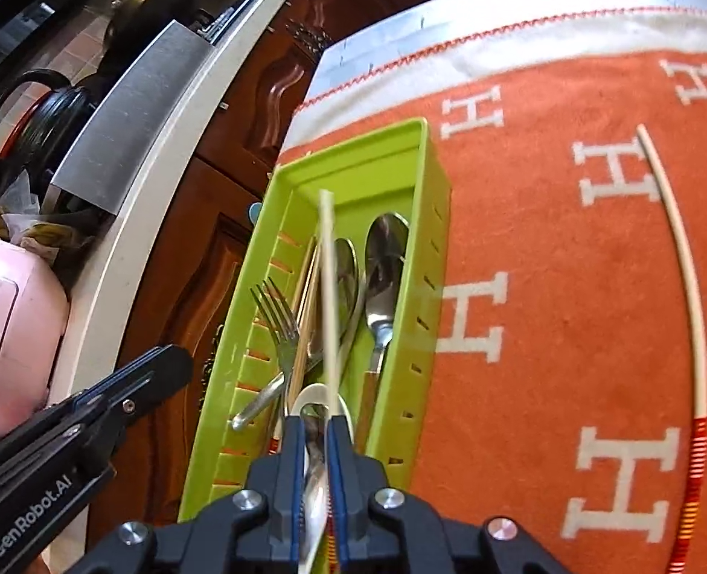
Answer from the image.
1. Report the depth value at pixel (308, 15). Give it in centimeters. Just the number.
63.0
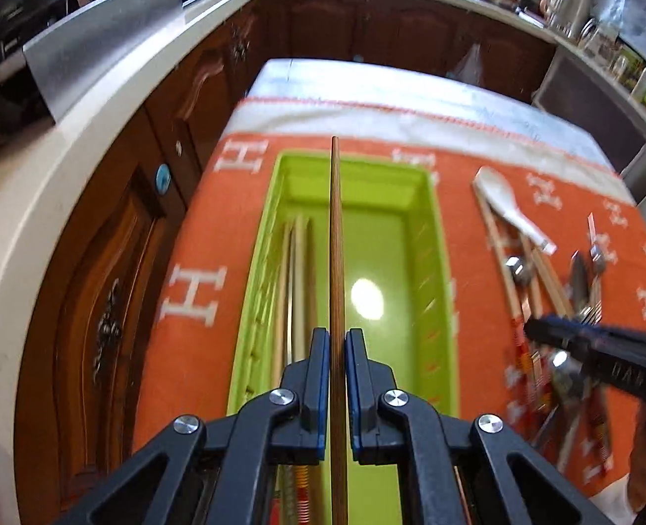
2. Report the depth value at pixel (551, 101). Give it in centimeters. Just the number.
80.8
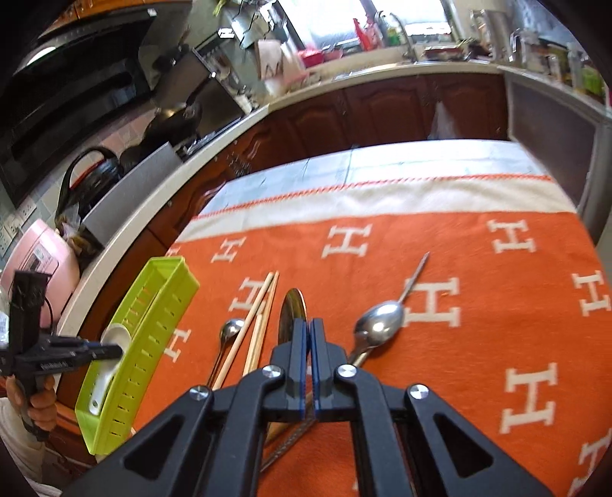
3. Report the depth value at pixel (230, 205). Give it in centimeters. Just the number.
43.4
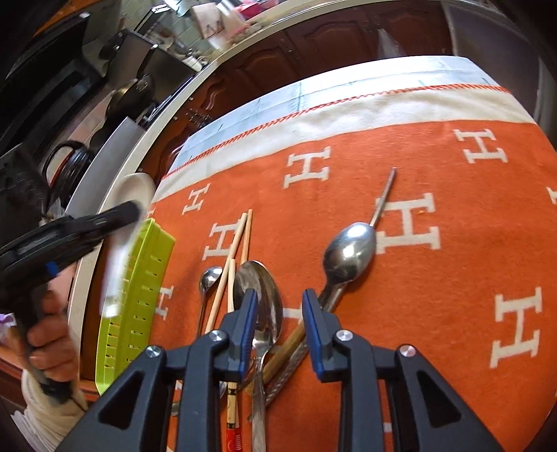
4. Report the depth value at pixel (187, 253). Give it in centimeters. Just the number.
24.3
